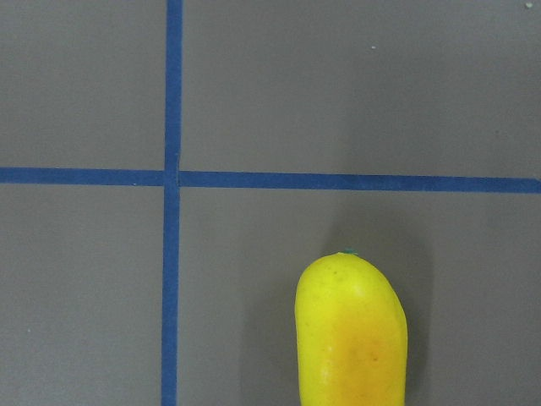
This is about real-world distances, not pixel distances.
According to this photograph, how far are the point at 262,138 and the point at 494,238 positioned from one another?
0.533 feet

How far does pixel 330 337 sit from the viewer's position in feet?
0.653

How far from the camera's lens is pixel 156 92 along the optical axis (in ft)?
0.801

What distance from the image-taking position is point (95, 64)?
24.3 centimetres

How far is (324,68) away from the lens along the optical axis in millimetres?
245

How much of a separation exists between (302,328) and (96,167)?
15.8 cm

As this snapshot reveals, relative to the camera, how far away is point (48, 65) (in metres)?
0.242

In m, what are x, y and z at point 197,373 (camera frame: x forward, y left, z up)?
(0.255, 0.048, -0.109)

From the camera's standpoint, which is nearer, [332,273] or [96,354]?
[332,273]

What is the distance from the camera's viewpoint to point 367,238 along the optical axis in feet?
0.827

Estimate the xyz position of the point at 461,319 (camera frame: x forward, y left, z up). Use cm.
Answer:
(25.6, -12.4, -7.4)

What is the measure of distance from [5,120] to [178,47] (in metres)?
0.117

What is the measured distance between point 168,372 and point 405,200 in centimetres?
18.8

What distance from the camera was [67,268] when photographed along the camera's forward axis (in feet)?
0.818

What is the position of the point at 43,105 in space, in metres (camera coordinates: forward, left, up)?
(0.243, 0.141, 0.062)

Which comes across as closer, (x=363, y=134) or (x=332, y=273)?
(x=332, y=273)

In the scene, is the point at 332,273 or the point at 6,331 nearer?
the point at 332,273

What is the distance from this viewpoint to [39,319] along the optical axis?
25.1cm

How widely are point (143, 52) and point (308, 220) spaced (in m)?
0.147

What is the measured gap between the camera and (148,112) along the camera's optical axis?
24.5 centimetres

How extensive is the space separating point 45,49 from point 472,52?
266 millimetres
